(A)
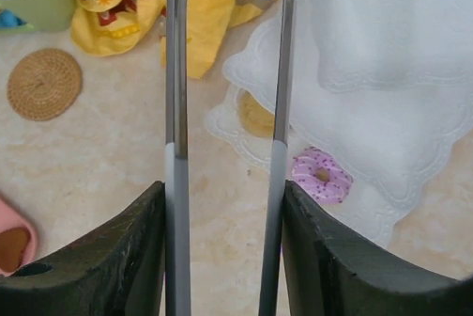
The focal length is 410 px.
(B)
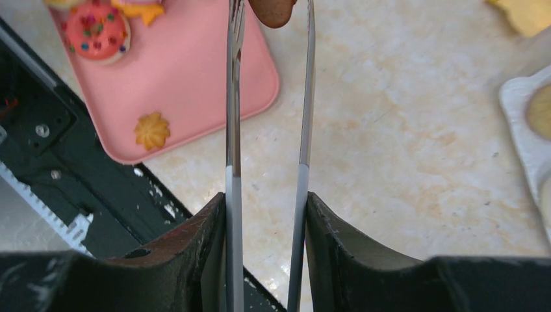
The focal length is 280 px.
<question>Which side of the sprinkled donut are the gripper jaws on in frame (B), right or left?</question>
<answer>right</answer>
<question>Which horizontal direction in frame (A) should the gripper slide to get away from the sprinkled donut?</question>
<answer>left</answer>
